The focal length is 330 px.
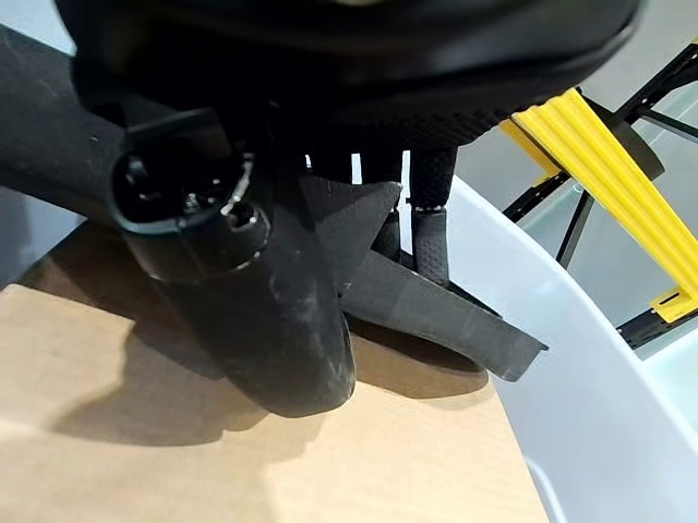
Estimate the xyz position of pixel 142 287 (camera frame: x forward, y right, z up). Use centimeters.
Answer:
(9.4, -5.9, -0.4)

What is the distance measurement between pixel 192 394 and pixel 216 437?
0.50 inches

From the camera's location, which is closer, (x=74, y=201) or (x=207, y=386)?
(x=74, y=201)

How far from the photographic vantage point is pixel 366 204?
0.08 m

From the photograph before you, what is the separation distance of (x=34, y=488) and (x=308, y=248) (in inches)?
2.95

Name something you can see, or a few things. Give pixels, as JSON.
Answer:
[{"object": "cardboard box", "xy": [217, 458]}]

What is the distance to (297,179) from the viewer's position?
0.209 feet

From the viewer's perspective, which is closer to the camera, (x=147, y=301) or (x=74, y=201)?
(x=74, y=201)

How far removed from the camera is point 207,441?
8.5cm

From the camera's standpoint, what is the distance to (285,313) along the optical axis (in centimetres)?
6.2

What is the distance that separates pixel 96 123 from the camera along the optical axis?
0.201ft

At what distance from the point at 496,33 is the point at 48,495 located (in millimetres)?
114

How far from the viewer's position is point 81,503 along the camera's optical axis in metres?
0.07

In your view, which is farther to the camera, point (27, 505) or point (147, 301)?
point (147, 301)

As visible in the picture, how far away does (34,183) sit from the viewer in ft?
0.20

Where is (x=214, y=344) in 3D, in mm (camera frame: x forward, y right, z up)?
(64, -26, -14)

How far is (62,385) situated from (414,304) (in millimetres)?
92

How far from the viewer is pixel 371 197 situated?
8.3cm
